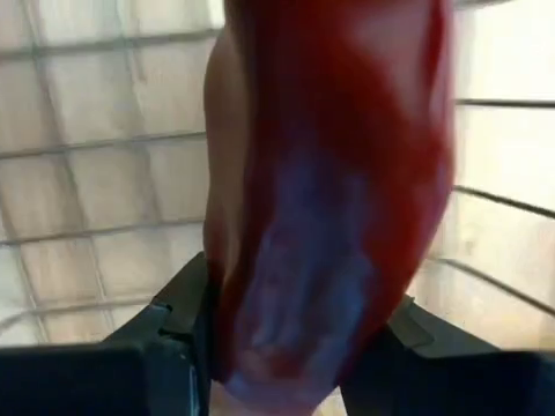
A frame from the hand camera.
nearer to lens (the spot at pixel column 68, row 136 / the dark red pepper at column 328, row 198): The dark red pepper at column 328, row 198
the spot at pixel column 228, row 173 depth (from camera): 6.5 centimetres
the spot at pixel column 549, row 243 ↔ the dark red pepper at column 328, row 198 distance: 12.0 centimetres
